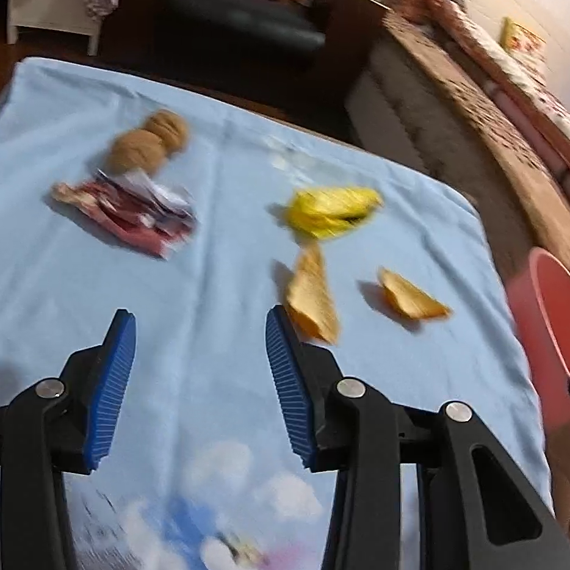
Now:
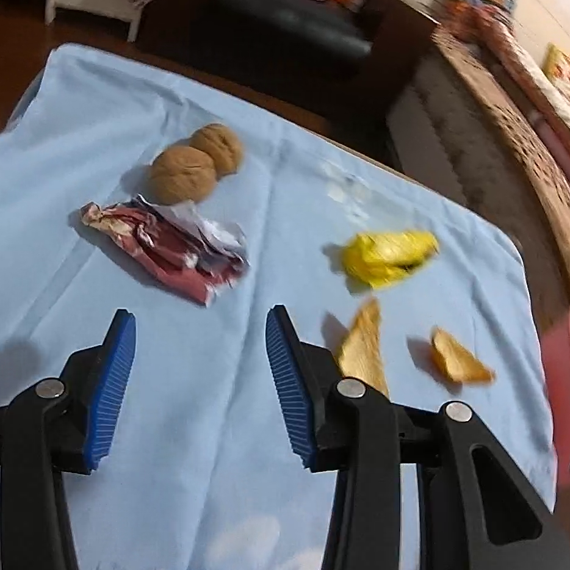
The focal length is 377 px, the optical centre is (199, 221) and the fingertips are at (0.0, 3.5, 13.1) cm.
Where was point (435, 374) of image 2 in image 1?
[390, 313]
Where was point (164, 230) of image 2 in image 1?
[124, 200]
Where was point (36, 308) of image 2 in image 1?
[18, 275]
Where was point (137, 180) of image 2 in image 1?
[98, 161]
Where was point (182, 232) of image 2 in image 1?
[137, 197]
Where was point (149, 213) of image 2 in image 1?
[109, 185]
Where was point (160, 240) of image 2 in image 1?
[120, 207]
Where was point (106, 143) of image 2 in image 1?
[70, 134]
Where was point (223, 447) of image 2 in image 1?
[189, 379]
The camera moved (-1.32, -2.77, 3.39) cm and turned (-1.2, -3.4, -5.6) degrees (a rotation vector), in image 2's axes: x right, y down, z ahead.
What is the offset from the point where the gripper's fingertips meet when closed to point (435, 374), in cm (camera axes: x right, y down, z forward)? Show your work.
In image 1: (390, 313)
Lens distortion: too large to triangulate
Estimated depth ≈ 20.8 cm
Right of the camera ≈ 16.4 cm
Down from the camera ≈ 10.6 cm
Offset = (right, down, depth) - fingertips = (16.4, 10.6, 20.8) - (0.0, 3.5, 13.1) = (16.4, 7.1, 7.7) cm
Would the fingertips close on that exact spot? no
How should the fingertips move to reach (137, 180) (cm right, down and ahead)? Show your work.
In image 1: (98, 161)
Lens distortion: small
Corrected for the turn = (98, 161) rotated by (1.2, 3.4, 5.6) degrees = (128, 145)
Parallax in y = 145 - 180 = -35 px
Pixels from centre = 145 - 221 = -76 px
Depth = (focal length · move down - pixels from centre · move ahead) / parallax = (377 · (-2.77) - (-76) · 3.39) / (-35) = (-1044.29 - (-257.64)) / (-35) = -786.65 / (-35) = 22.5 cm
Right of the camera = (x - centre x) · depth / focal length = (137 - 199) · 22.5 / 377 = -3.7 cm
Down from the camera = (y - centre y) · depth / focal length = (180 - 221) · 22.5 / 377 = -2.4 cm
Offset = (right, down, depth) - fingertips = (-3.7, -2.4, 22.5) - (0.0, 3.5, 13.1) = (-3.7, -5.9, 9.4) cm
Would the fingertips close on that exact spot? no
